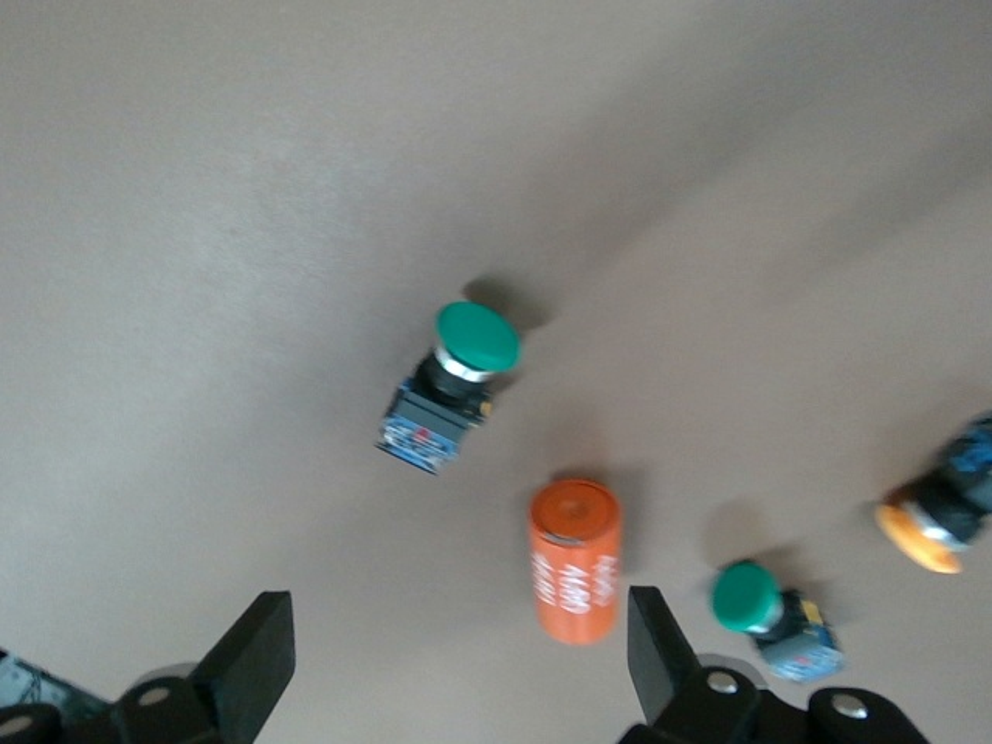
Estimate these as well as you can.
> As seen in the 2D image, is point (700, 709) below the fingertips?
yes
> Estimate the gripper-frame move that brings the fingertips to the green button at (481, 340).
right by 0.2 cm, up by 7.1 cm, forward by 8.8 cm
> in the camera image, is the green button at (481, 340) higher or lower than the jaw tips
higher
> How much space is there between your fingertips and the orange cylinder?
13.8 cm
